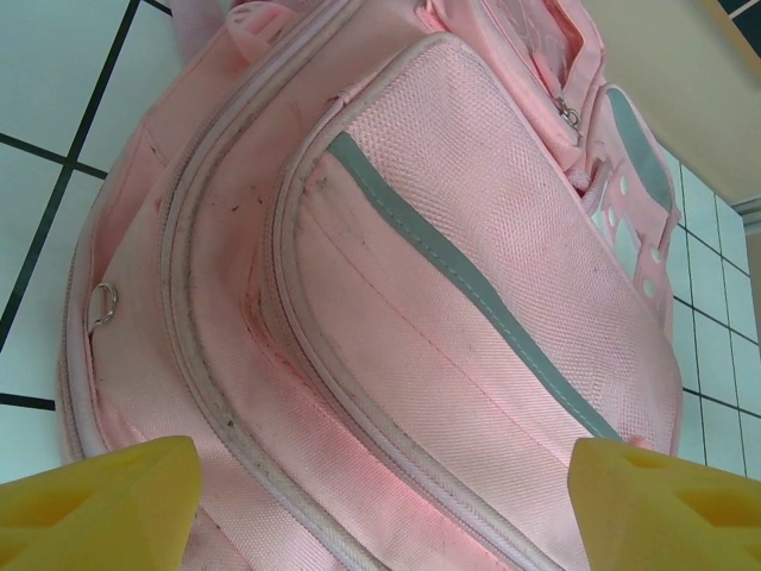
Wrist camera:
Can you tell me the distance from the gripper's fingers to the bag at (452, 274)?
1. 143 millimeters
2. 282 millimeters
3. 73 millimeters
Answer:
3
